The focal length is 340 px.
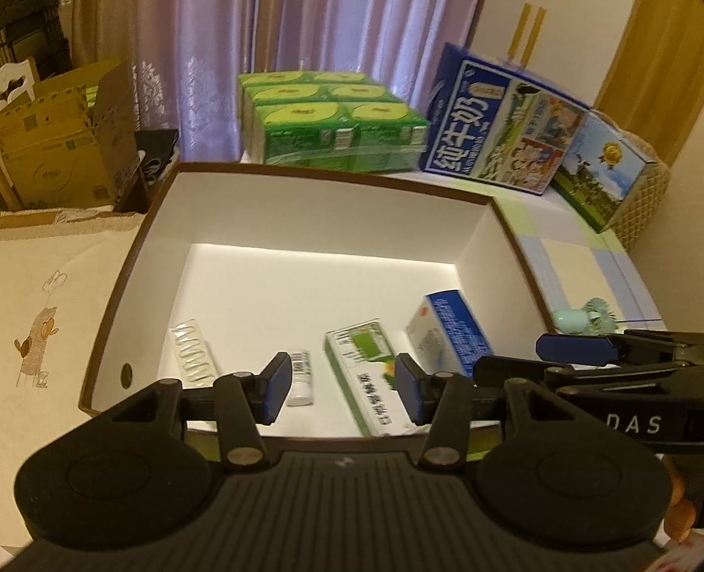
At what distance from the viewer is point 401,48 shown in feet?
3.76

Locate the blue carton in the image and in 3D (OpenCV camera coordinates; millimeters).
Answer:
(451, 336), at (88, 45, 287)

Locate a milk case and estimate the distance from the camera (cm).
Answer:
(501, 135), 50.2 cm

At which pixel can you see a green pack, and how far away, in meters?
[330, 122], 0.427 meters

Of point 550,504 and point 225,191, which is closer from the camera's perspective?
point 550,504

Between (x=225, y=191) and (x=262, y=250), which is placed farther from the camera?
(x=262, y=250)

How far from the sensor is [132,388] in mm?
217

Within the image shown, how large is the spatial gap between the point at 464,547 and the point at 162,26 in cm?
164.4

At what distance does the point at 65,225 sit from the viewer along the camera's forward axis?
2.221ft

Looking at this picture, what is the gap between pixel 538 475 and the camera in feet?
0.16

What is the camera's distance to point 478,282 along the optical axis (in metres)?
0.38

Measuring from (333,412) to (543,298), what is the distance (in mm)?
216

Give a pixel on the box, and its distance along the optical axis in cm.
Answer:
[140, 243], 22.9 cm

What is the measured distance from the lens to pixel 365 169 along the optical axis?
0.51m

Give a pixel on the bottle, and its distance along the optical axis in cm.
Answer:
(301, 376), 28.3 cm

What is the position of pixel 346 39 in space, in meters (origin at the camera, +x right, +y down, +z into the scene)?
(-0.018, -1.022, 1.127)

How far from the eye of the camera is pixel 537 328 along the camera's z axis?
26.8cm

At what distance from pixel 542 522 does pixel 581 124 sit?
0.67m

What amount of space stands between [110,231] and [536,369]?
3.003 ft

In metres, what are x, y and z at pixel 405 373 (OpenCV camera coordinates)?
(0.021, 0.035, 0.130)

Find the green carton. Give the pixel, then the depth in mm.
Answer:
(368, 378), 286 mm

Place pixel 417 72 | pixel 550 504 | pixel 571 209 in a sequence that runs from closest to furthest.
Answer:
pixel 550 504 → pixel 571 209 → pixel 417 72

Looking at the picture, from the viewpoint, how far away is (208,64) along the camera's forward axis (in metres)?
1.13
